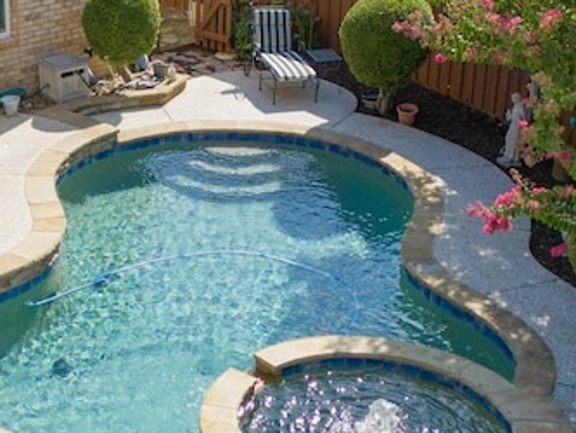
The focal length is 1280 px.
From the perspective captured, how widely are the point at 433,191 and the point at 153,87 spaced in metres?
4.83

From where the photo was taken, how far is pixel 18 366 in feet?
38.5

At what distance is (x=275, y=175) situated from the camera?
16108mm

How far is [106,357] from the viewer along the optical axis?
38.8 ft

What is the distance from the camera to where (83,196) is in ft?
50.6

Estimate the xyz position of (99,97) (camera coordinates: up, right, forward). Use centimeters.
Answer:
(162, -258, 1752)

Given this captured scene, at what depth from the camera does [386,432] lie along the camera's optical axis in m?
10.7

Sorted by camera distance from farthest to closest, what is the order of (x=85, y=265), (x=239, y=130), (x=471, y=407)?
(x=239, y=130), (x=85, y=265), (x=471, y=407)

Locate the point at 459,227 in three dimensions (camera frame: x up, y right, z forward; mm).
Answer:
(-127, 1932, 14379)

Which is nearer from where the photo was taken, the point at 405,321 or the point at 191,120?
the point at 405,321

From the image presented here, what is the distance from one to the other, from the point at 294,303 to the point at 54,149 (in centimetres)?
447

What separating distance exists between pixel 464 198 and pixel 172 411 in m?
5.49

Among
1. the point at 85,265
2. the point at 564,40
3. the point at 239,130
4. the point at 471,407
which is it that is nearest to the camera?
the point at 564,40

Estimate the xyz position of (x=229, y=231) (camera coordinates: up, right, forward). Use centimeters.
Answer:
(-17, -66, 1443)

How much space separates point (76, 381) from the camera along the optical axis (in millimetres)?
11420

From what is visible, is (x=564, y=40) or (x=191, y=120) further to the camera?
(x=191, y=120)

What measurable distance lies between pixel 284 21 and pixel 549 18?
10.6 metres

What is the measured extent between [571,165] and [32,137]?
8.29 meters

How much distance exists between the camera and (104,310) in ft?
41.5

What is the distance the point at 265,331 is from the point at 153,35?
654 cm

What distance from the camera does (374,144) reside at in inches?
658

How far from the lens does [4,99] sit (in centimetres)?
1692

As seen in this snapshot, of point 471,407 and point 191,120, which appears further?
point 191,120
